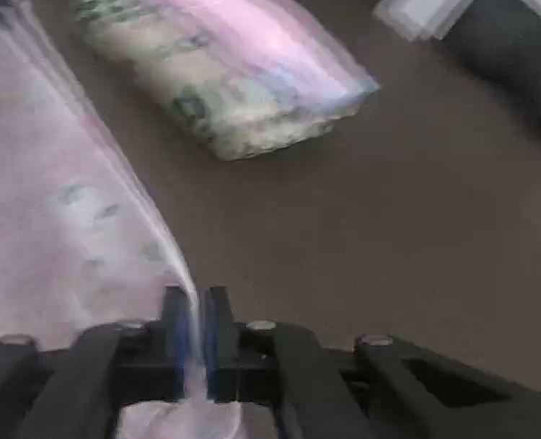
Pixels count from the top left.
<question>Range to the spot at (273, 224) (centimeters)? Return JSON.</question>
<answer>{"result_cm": 32.7}</answer>
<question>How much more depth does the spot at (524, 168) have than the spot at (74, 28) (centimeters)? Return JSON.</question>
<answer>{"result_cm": 36.9}</answer>
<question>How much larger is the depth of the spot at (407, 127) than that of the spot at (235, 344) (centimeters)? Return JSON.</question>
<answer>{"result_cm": 47.1}</answer>
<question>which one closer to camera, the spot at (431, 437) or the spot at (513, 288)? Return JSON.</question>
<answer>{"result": "spot at (431, 437)"}</answer>
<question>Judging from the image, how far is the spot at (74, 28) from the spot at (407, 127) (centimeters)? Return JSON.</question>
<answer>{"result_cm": 36.3}</answer>
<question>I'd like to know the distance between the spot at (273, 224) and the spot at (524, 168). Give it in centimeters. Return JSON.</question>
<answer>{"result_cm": 56.1}</answer>
